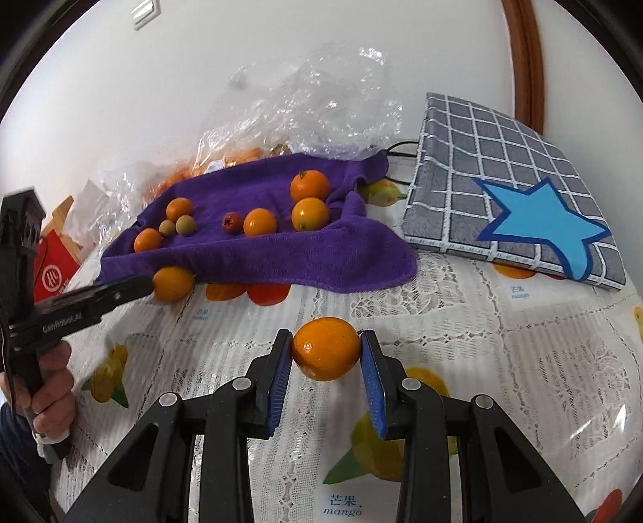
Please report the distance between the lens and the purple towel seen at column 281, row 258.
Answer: Maybe 179 mm.
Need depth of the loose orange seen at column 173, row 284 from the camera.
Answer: About 189 mm from the camera.
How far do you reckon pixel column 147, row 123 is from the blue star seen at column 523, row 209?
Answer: Straight line: 777 mm.
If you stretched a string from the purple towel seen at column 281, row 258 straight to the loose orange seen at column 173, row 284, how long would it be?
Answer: About 105 mm, straight-line.
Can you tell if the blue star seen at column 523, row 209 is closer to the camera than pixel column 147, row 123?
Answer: yes
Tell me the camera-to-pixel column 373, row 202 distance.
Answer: It's 259 mm away.
